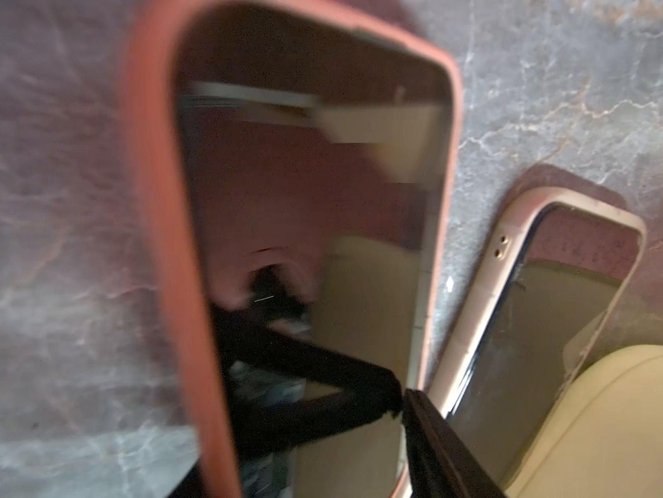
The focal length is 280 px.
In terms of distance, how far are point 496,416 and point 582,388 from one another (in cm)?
5.9

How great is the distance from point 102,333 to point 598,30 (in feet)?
0.554

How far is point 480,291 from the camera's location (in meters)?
0.102

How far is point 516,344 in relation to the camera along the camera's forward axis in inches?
4.43

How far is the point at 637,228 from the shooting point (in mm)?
111

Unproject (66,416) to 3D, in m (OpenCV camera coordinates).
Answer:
(-0.074, 0.043, 0.078)

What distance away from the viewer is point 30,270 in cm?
6.4

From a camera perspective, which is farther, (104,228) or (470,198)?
(470,198)

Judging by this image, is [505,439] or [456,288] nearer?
[456,288]

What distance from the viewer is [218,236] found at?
0.072 meters

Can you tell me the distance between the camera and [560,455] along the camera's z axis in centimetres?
13.5

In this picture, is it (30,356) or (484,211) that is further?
(484,211)

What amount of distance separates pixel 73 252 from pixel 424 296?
101 millimetres

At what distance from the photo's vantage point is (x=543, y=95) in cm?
8.8

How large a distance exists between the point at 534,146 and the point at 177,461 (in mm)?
157

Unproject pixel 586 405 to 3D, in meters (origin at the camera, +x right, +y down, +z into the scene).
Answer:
(0.127, 0.073, 0.137)

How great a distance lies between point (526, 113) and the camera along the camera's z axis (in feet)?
0.292
